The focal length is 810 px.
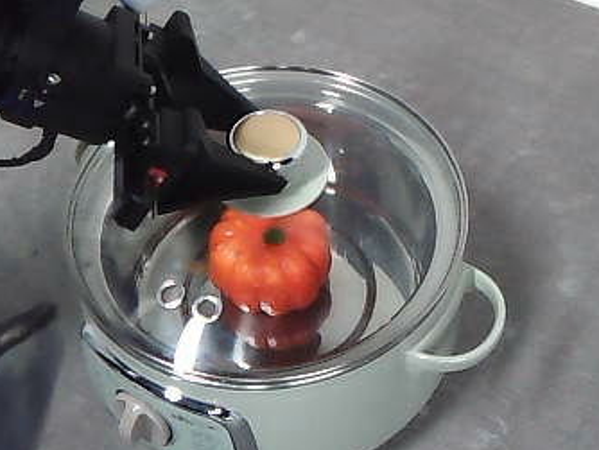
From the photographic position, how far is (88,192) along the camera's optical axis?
516 mm

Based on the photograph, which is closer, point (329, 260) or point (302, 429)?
point (302, 429)

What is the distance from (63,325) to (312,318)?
0.188m

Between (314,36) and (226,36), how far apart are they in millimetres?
89

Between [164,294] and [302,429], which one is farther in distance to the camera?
[164,294]

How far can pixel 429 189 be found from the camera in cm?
50.5

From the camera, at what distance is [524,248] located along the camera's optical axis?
634mm

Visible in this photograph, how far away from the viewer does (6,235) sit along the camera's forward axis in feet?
2.190

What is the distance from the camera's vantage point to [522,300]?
605 mm

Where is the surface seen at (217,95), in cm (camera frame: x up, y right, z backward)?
(7.3, -4.6, -45.7)

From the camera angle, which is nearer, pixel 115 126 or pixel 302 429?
pixel 115 126

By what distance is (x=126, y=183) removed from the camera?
41.5 centimetres

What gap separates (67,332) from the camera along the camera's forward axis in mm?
607

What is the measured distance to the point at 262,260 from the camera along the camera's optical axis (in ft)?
1.690

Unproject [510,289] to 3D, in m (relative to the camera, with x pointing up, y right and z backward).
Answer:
(-0.049, 0.160, -0.611)

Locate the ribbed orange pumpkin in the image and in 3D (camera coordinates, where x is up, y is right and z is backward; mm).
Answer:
(269, 255), at (-19, -19, -515)

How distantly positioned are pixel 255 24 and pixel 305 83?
11.67 inches

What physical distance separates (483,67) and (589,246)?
0.222 m
